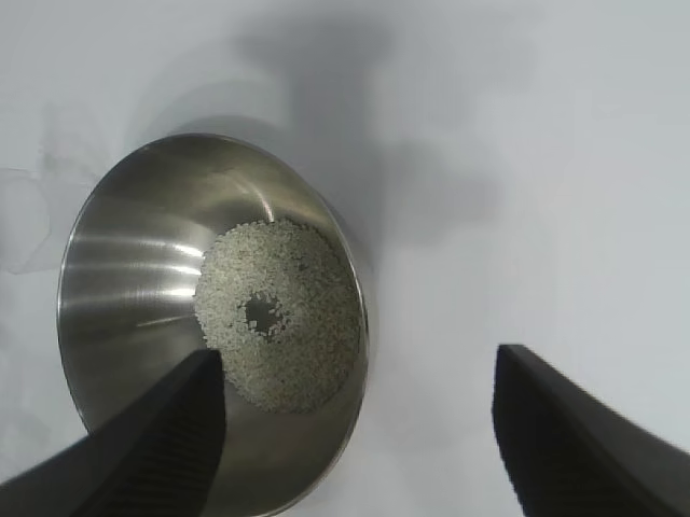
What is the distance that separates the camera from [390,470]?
1.130ft

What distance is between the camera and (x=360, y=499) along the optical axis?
351 millimetres

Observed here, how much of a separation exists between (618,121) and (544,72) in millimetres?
49

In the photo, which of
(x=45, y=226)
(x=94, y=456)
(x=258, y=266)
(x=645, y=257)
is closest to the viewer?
(x=94, y=456)

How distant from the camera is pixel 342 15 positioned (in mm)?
368

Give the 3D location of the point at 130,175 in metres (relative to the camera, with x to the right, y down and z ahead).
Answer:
(-0.125, -0.041, 0.319)

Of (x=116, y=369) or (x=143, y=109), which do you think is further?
(x=143, y=109)

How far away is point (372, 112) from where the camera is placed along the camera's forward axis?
35.8 centimetres

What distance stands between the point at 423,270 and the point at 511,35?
150mm

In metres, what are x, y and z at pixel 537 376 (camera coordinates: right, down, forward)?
(0.034, 0.024, 0.101)

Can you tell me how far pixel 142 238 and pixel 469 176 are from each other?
206 millimetres

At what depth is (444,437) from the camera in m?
0.333

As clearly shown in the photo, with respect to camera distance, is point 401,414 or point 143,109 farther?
point 143,109

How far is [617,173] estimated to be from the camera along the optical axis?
1.007 ft

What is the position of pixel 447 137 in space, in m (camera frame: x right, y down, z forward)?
(0.061, -0.067, 0.340)

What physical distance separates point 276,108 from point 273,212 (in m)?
0.073

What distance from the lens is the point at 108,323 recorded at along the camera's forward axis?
33.8 cm

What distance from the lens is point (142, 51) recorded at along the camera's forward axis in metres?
0.427

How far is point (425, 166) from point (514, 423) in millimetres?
251

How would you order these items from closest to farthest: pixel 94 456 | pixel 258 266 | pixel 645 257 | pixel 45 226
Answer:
pixel 94 456, pixel 645 257, pixel 258 266, pixel 45 226

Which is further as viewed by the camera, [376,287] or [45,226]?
[45,226]

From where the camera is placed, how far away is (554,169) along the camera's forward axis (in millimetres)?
318

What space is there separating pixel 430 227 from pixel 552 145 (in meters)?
0.084
